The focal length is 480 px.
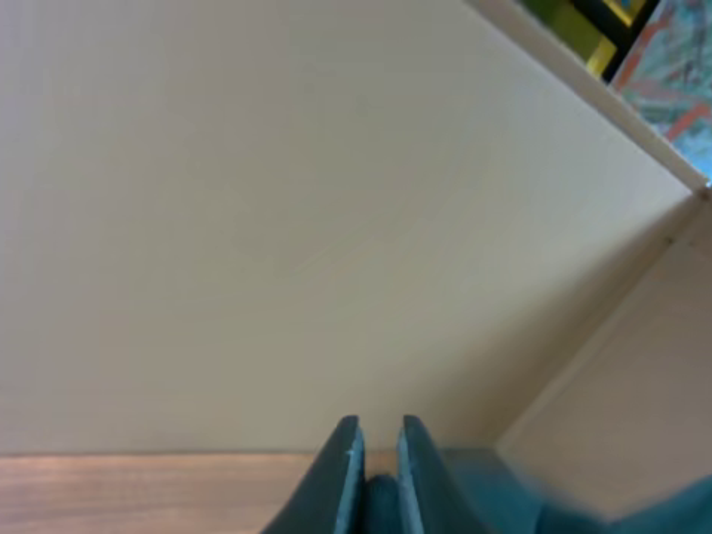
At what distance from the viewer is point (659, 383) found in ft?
3.03

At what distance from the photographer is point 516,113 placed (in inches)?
24.33

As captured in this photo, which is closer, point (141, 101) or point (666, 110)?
point (141, 101)

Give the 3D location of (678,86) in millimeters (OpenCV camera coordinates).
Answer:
(1518, -849, 2156)

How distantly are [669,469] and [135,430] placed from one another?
94.4 centimetres

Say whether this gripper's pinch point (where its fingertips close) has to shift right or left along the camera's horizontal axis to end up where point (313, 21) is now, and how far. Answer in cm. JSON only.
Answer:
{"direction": "left", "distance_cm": 4.5}

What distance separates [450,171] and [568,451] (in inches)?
29.82

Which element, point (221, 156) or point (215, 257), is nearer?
point (221, 156)

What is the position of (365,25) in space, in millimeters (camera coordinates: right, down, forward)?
(10, -244, 486)

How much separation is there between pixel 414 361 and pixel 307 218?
1.212ft

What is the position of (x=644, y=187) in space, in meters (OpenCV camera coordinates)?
(0.507, -0.139, 0.811)

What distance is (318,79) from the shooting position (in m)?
0.50

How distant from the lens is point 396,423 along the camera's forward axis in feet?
3.08

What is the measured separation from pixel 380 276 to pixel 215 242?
0.24 m

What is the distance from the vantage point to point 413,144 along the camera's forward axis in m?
0.59

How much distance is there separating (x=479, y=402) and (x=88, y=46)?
90.7 centimetres

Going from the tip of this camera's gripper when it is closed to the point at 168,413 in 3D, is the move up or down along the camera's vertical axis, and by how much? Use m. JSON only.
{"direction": "down", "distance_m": 0.174}

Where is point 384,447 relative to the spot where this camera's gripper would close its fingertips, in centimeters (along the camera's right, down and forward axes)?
(5.5, 33.1, 87.6)

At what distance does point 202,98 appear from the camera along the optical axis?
0.48 metres

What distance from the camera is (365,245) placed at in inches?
25.87

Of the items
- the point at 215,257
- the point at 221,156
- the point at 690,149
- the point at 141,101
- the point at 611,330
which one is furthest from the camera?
the point at 690,149

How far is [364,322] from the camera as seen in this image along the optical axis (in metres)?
0.74

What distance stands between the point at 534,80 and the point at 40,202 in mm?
573

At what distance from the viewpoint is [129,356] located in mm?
623

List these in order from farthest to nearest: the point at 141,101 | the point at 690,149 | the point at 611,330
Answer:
the point at 690,149 > the point at 611,330 > the point at 141,101

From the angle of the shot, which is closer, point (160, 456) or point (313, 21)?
point (313, 21)

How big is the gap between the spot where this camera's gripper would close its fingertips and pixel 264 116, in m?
0.47
